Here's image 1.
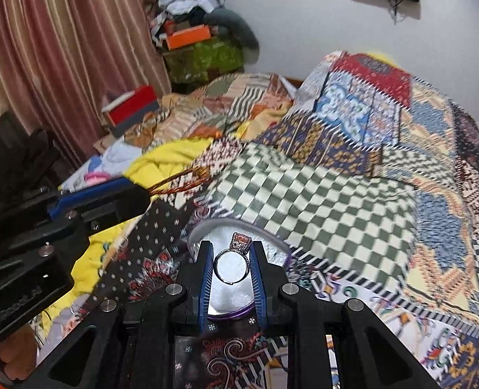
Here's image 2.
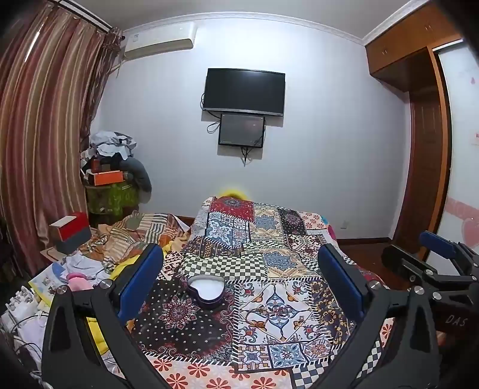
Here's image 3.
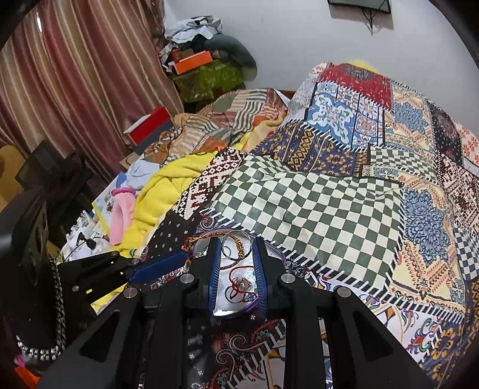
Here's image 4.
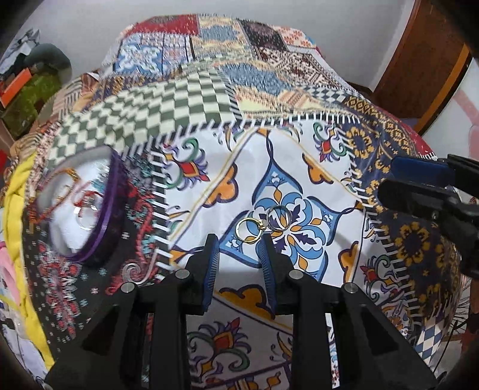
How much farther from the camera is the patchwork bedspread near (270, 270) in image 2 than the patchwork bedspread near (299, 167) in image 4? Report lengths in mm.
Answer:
362 mm
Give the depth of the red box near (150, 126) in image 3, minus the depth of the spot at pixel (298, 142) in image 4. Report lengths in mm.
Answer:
772 mm
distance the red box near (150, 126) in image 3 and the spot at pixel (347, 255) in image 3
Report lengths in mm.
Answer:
About 1086 mm
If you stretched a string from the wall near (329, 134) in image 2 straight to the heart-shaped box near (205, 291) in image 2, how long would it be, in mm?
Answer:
About 1746 mm
